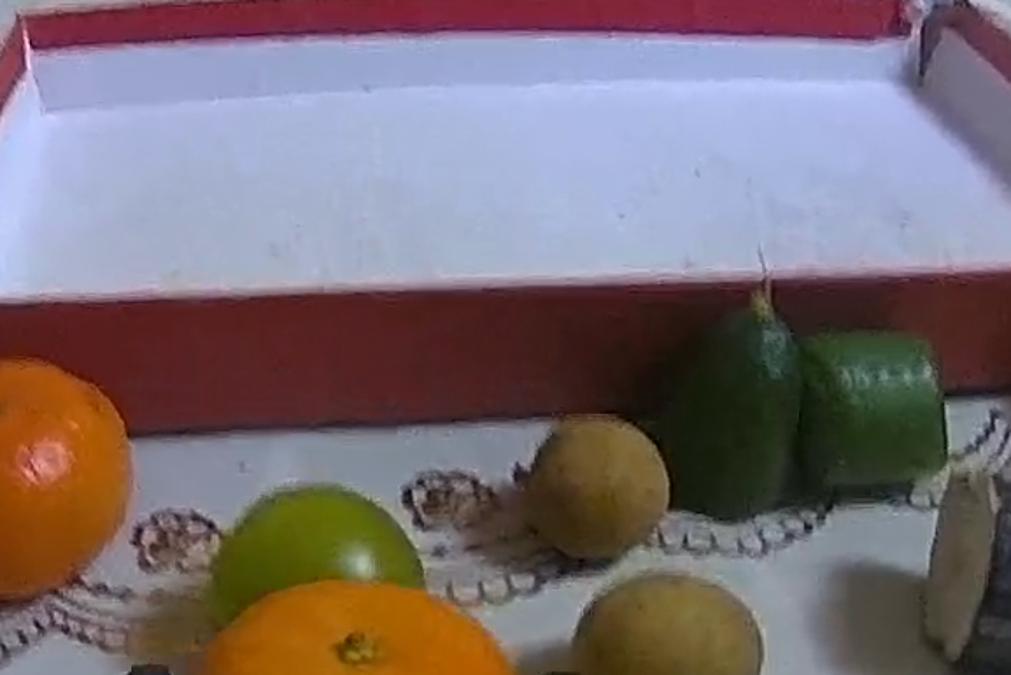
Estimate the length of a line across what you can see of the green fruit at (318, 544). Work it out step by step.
Actual span ≈ 3.1 cm
Opposite edges: (209, 569), (402, 526)
Apparent span = √((402 − 209)² + (569 − 526)²) = 198 px
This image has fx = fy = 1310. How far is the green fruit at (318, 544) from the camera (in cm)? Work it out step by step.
Distance = focal length × actual span ÷ apparent span = 1310 × 3.1 ÷ 198 = 20.5 cm
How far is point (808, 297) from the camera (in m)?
0.25
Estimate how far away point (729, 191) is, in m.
0.36
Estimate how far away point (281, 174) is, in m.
0.37
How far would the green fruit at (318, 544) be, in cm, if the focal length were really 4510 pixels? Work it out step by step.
Distance = focal length × actual span ÷ apparent span = 4510 × 3.1 ÷ 198 = 70.6 cm
